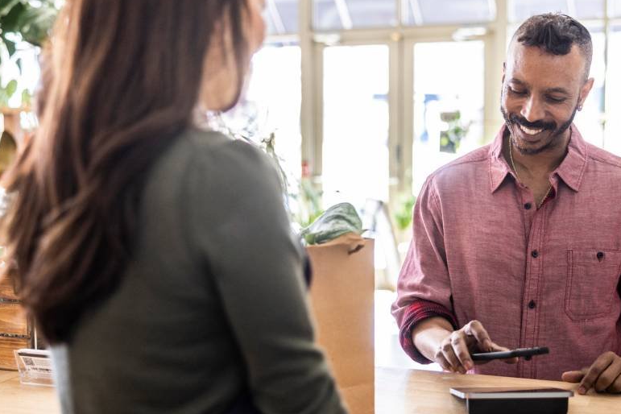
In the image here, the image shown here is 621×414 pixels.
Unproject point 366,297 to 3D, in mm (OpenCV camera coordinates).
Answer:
(96, 153, 1367)

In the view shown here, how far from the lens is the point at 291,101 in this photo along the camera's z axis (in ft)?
27.6

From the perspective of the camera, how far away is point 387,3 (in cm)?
812

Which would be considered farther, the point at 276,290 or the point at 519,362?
the point at 519,362

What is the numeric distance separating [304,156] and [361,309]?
7.01m

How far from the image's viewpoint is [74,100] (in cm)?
88

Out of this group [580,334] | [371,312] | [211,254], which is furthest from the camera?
[580,334]

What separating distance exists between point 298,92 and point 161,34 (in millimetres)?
7552

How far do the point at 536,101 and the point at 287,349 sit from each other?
48.9 inches

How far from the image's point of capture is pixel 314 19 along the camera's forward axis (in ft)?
27.1

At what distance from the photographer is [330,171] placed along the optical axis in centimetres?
831

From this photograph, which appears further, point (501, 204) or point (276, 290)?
point (501, 204)

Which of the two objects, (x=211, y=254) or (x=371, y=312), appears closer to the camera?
(x=211, y=254)

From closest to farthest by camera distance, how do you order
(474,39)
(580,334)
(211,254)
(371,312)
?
(211,254)
(371,312)
(580,334)
(474,39)

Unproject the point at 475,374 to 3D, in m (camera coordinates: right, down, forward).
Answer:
(0.34, 0.34, 1.65)

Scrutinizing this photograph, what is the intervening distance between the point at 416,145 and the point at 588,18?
1981mm

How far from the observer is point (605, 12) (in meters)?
7.24

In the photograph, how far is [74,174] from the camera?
89cm

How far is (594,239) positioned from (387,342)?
328 centimetres

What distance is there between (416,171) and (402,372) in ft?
20.9

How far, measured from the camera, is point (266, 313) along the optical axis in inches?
33.2

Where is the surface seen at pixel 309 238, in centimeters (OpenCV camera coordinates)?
(0, 5, 134)

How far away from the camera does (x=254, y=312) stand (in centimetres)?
84
